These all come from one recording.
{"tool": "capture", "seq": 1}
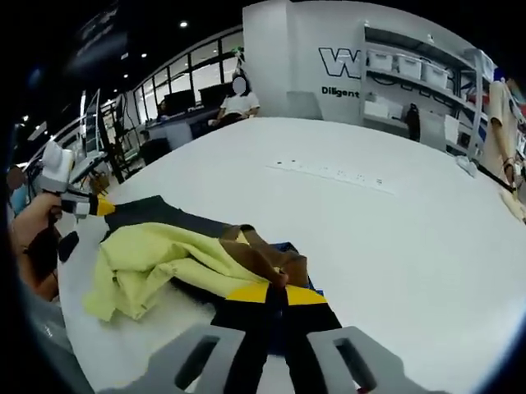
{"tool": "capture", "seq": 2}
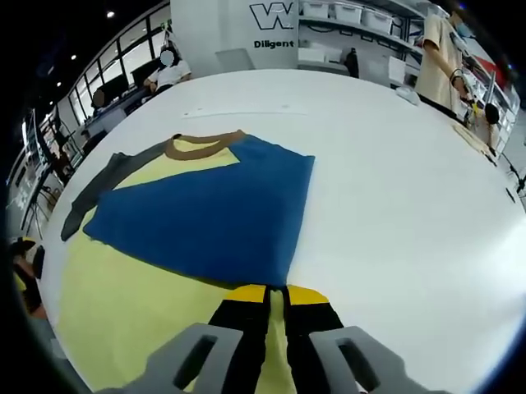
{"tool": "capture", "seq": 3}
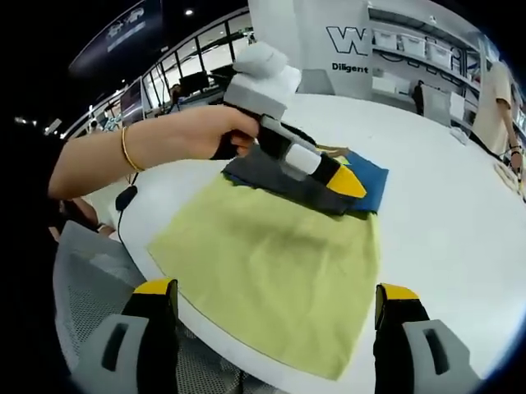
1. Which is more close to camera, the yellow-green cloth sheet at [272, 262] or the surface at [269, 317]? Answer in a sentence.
In the comparison between the yellow-green cloth sheet at [272, 262] and the surface at [269, 317], the closer to the camera is the surface at [269, 317].
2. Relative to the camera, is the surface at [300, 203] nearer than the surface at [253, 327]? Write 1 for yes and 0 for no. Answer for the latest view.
0
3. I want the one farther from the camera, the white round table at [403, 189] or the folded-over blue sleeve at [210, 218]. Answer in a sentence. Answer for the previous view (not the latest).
Comparing how far the white round table at [403, 189] and the folded-over blue sleeve at [210, 218] are from the camera, the farther is the white round table.
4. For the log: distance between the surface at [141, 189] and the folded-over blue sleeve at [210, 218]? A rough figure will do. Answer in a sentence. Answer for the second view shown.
The surface at [141, 189] and the folded-over blue sleeve at [210, 218] are 5 inches apart.
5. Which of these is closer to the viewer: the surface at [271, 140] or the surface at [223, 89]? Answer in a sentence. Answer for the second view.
Looking at the surface at [271, 140] and the surface at [223, 89], the camera sits closer to the surface at [271, 140].
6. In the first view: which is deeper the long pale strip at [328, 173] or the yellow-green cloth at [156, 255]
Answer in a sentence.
In terms of distance to the camera, between the long pale strip at [328, 173] and the yellow-green cloth at [156, 255] the larger belongs to the long pale strip.
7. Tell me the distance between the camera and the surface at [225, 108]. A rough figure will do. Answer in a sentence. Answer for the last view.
The depth at the surface at [225, 108] is 6 inches.
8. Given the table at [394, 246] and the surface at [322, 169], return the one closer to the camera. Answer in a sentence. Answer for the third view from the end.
Between the table at [394, 246] and the surface at [322, 169], the lens is nearest to the table at [394, 246].
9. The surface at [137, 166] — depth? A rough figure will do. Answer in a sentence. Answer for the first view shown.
The surface at [137, 166] has a depth from the camera of 106 inches.
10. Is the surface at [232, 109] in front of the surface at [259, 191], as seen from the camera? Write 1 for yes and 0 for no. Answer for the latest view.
1
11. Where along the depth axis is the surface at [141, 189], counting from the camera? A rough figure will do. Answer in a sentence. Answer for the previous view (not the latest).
The surface at [141, 189] appears at a camera distance of 7 inches.
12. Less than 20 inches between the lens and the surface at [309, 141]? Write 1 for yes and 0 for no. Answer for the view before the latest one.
1
